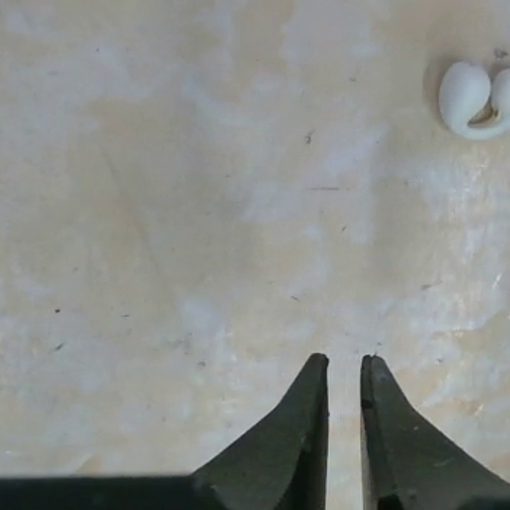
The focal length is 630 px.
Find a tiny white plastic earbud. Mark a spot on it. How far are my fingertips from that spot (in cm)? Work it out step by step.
Where the fingertips would meet: pixel (345, 372), depth ~ 14.9 cm
Tiny white plastic earbud: pixel (483, 108), depth ~ 19.3 cm
Forward = object depth - fingertip depth = 19.3 - 14.9 = 4.4 cm
Right of the fingertips ~ 4.2 cm
Down from the fingertips ~ -7.6 cm
Distance = sqrt(forward**2 + right**2 + down**2) = sqrt(4.4**2 + 4.2**2 + (-7.6)**2) = 9.7 cm
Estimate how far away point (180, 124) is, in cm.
18.2
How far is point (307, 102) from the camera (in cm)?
18.6
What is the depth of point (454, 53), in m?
0.19
